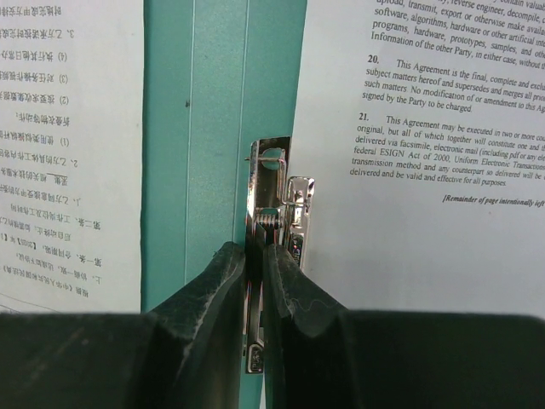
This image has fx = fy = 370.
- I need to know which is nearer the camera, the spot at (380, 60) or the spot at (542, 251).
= spot at (380, 60)
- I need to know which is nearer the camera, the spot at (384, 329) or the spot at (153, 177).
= spot at (384, 329)
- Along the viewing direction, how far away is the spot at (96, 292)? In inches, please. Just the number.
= 6.7
